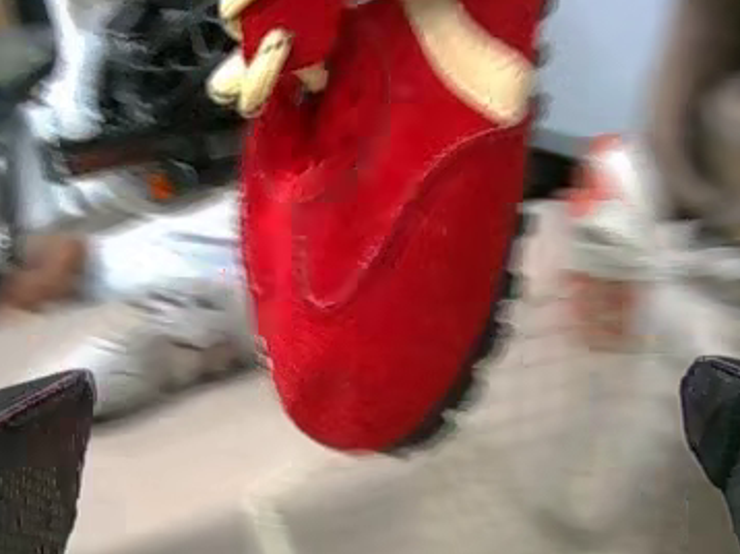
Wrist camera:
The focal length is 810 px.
Query: Determine whether the point at (492,182) is located at a distance greater than 30 centimetres from the camera.
Result: No.
Query: Less than 10 centimetres between the lens and the point at (79,40)?
Result: No.
Query: Give me the range from the camera to the point at (67,420). Answer in a sentence.
Result: The camera is separated from the point at (67,420) by 9.0 centimetres.
Query: Is the camera more than 7 centimetres away from the point at (430,218)?
Result: Yes.
